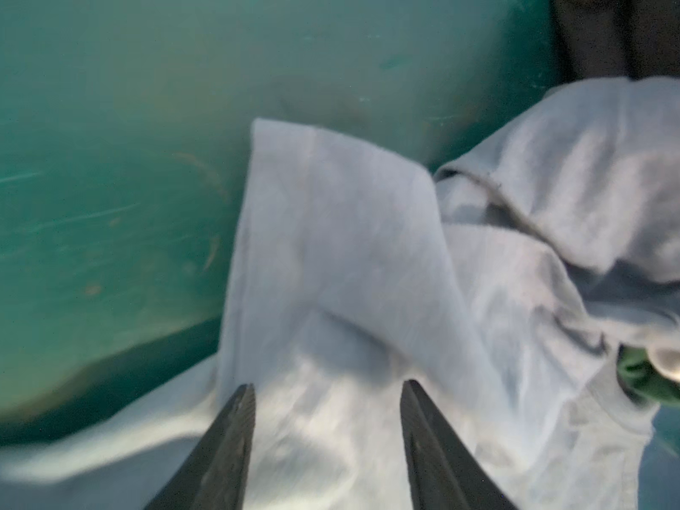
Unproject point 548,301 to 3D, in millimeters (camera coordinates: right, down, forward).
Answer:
(87, 18, 128)

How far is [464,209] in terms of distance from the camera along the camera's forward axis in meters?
0.122

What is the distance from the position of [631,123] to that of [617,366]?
0.126m

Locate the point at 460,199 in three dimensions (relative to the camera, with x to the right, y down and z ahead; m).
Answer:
(0.049, -0.022, 0.121)

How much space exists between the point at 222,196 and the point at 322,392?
7.9 cm

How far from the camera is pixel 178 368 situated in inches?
4.33

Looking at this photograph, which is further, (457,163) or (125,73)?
(457,163)

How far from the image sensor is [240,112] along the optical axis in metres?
0.103

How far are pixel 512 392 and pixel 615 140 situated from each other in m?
0.096

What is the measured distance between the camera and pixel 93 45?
0.086 meters

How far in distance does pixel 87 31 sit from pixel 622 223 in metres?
0.201

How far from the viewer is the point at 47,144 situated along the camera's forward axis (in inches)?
3.39

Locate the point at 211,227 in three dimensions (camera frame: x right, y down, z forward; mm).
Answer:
(-49, -10, 106)

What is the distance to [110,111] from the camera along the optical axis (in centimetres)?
9.0

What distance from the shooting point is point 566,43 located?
0.140 m

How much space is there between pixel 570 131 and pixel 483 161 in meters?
0.031

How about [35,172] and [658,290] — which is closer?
[35,172]

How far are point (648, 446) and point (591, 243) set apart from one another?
18.8 centimetres

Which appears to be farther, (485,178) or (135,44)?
(485,178)

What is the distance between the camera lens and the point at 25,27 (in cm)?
8.0

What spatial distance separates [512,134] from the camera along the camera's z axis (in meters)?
0.117
